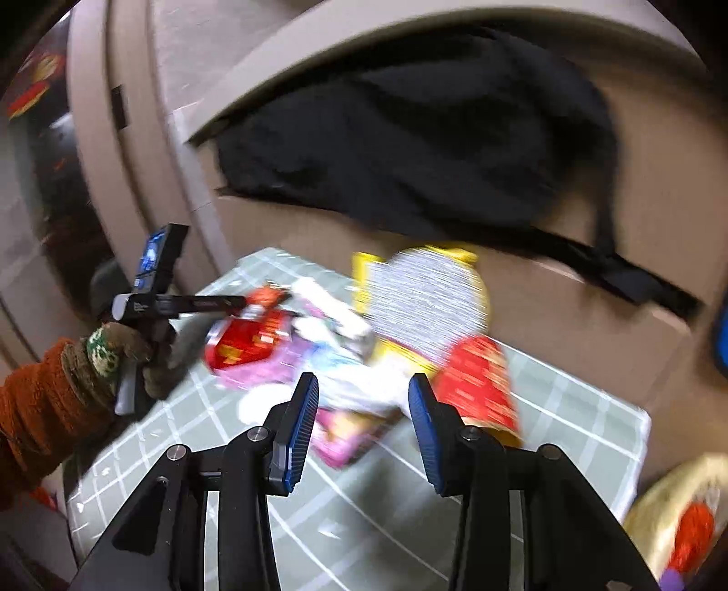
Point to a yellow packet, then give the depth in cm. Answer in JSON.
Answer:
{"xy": [423, 300], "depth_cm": 23.5}

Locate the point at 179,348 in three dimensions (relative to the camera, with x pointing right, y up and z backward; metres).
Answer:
(-0.249, -0.055, -0.321)

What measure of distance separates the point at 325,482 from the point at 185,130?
0.786 metres

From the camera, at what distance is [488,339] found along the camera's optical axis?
197 mm

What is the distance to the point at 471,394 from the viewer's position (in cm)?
15.2

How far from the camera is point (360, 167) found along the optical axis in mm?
212

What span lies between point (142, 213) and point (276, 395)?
2.366ft

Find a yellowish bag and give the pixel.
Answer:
[650, 521]

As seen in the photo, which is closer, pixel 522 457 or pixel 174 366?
pixel 522 457

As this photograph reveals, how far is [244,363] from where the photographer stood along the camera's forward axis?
0.756 ft

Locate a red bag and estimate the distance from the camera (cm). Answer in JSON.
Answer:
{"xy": [478, 387], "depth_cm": 15.5}

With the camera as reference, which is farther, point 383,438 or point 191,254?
point 191,254

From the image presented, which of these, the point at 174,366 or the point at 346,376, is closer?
the point at 346,376

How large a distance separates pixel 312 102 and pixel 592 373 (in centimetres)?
37.2

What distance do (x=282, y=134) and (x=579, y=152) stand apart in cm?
31.1

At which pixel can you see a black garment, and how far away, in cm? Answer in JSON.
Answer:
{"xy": [410, 137], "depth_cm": 19.4}

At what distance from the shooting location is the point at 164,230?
9.36 inches

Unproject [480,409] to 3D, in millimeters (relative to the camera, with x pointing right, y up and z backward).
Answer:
(67, -57, -141)

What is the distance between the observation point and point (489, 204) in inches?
6.96

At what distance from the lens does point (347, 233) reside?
0.337 meters

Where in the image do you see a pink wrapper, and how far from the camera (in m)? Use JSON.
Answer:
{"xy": [346, 437], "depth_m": 0.170}

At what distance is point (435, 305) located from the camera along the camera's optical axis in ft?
0.758
